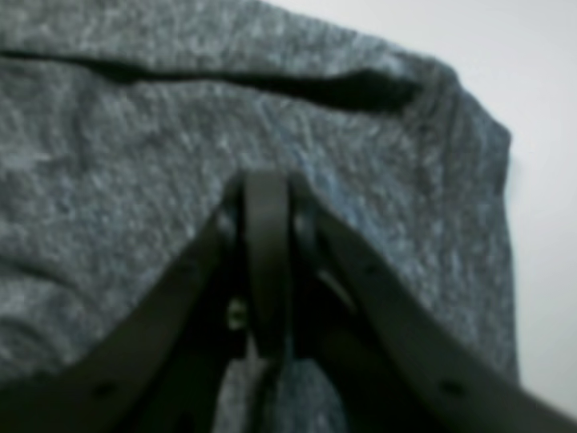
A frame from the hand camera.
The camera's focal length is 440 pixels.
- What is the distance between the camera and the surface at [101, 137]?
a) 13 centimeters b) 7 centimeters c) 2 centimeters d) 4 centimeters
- a)
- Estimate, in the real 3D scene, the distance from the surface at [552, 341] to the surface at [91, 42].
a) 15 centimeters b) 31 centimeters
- a)
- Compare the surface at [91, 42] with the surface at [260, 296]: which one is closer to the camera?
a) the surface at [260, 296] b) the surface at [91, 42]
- a)
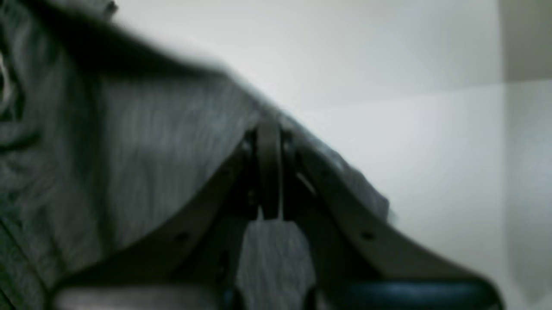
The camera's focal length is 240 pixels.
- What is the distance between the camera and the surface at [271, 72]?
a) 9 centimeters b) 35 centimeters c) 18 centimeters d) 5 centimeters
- c)
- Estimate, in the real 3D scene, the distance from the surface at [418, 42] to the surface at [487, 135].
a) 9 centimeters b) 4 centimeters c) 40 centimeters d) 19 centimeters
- a)
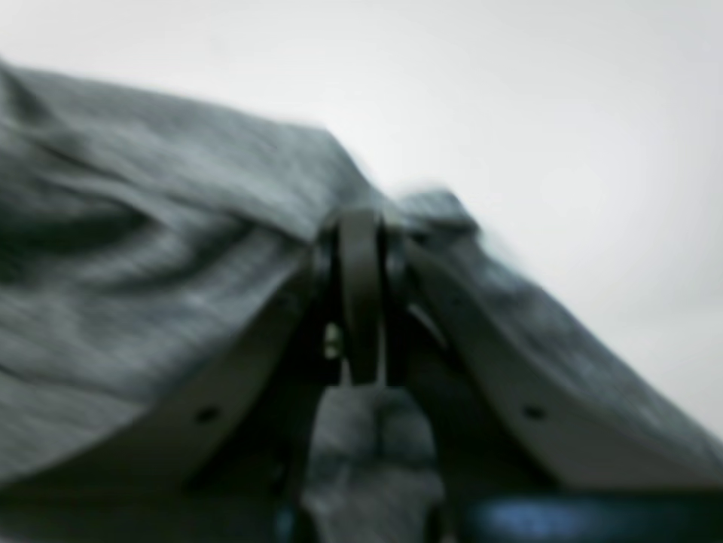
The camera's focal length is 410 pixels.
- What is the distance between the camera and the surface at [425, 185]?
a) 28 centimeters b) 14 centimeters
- b)
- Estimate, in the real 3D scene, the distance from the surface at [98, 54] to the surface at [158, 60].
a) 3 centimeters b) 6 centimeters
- a)
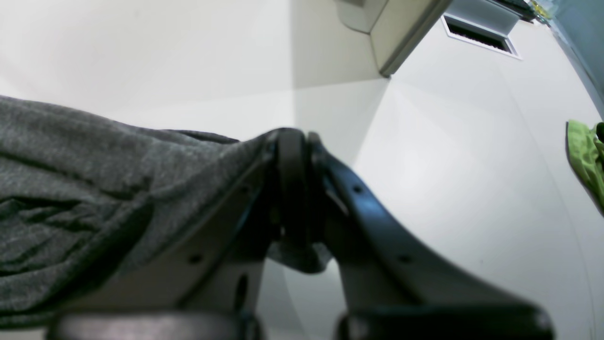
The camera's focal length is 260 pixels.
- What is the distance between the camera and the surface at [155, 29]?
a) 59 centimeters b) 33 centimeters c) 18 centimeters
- b)
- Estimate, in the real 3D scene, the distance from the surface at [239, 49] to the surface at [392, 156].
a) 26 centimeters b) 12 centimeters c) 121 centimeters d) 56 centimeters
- a)
